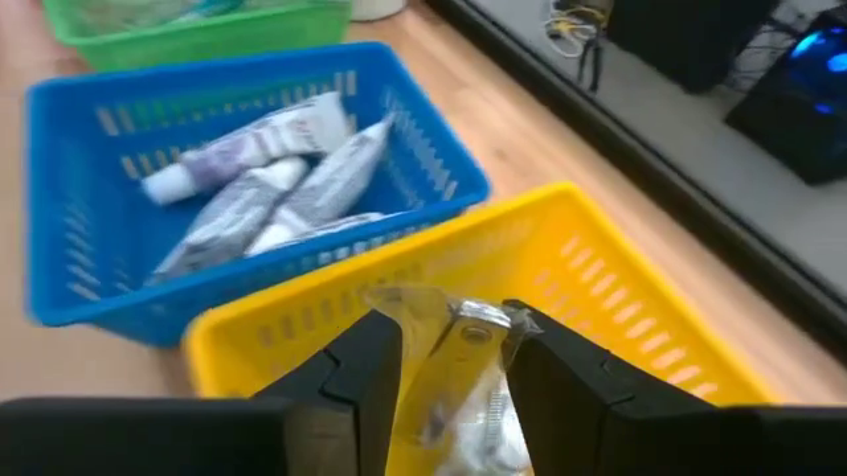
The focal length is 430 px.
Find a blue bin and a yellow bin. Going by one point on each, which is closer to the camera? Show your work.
Blue bin: pixel (437, 158), depth ≈ 19.6 cm
Yellow bin: pixel (635, 286), depth ≈ 16.3 cm
Depths: 16.3 < 19.6
Answer: yellow bin
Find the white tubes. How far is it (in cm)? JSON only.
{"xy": [265, 179], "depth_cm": 19.7}
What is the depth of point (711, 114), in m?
1.887
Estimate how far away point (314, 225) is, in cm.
19.0
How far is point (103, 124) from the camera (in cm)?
17.7
